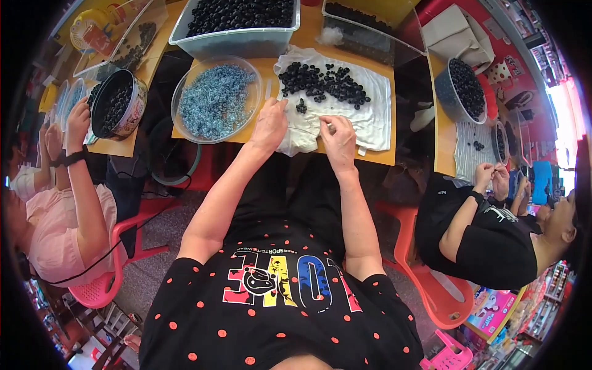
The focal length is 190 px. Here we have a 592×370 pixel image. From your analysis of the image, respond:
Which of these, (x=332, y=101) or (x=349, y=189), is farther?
(x=332, y=101)

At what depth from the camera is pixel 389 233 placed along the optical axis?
0.98 metres

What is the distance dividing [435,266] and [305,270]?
52.9 centimetres

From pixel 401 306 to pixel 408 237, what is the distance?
0.57 meters

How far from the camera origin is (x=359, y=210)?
38.9cm

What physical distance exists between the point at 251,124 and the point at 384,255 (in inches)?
42.28

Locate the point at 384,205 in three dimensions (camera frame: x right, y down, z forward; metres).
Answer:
(0.478, 0.128, 0.996)

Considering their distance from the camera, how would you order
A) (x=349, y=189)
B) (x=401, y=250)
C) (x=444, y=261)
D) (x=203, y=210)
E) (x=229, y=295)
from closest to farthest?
(x=229, y=295), (x=203, y=210), (x=349, y=189), (x=444, y=261), (x=401, y=250)

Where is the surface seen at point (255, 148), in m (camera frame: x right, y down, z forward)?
(-0.083, -0.064, 0.345)

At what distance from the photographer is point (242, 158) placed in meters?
0.34

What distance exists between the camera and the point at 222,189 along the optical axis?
0.33 m

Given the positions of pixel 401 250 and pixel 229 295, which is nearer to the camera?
pixel 229 295

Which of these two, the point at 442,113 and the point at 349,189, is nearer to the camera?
the point at 349,189

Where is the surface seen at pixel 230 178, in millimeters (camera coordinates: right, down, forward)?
(-128, -8, 334)

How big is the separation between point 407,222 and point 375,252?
46.5cm

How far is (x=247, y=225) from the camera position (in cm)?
42.9

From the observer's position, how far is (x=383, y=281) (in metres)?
0.29

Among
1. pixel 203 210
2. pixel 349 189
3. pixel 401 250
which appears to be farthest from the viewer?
pixel 401 250

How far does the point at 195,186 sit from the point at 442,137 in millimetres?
854

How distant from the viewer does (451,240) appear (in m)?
0.40

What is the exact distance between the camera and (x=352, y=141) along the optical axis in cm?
38.2

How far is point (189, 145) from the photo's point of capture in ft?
2.05

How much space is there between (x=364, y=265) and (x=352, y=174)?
0.641 ft
